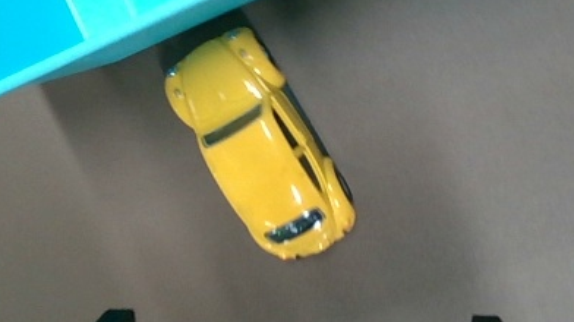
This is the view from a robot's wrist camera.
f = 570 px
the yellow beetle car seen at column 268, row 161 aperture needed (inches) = 1.9
